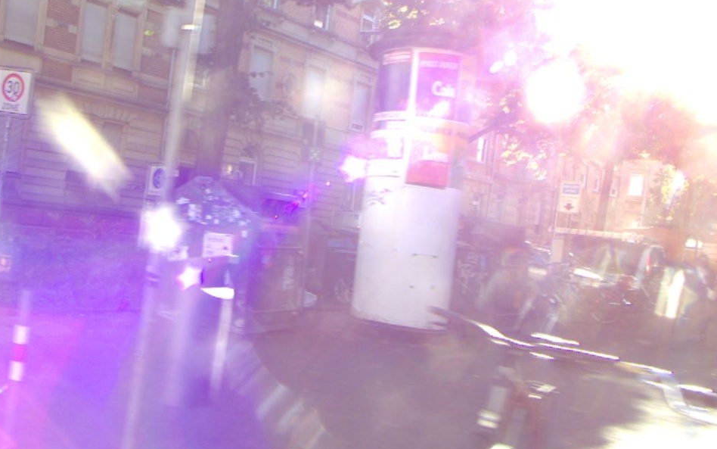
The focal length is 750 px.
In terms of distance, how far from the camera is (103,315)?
30.5 ft

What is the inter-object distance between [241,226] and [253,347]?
54.4 inches

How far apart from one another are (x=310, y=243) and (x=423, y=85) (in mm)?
2961

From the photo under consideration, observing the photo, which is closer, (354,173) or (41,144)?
(41,144)

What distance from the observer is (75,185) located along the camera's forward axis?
23.3 m

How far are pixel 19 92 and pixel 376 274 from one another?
547 cm

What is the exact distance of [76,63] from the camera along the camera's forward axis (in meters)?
22.8

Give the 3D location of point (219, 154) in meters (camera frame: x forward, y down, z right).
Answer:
(11.73, -1.09, -2.22)

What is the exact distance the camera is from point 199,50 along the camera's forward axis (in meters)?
3.68

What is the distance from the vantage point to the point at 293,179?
31214 millimetres

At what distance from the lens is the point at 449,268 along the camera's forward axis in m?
10.4

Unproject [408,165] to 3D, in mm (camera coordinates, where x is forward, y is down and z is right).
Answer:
(10152, -752, 639)

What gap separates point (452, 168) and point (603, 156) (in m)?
16.7

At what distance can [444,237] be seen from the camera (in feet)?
33.8

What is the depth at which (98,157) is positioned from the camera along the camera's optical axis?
23993mm

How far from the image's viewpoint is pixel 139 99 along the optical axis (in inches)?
982

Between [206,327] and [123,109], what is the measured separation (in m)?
22.7

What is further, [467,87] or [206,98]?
[206,98]

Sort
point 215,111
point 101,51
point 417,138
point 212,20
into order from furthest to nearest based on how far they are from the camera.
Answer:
point 101,51, point 215,111, point 417,138, point 212,20

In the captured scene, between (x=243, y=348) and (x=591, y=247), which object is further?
(x=591, y=247)

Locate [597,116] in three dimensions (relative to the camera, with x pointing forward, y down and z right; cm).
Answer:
(2113, -274, 623)

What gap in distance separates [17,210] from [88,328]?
15381 mm

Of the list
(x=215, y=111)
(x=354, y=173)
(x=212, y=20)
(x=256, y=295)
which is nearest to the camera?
(x=212, y=20)
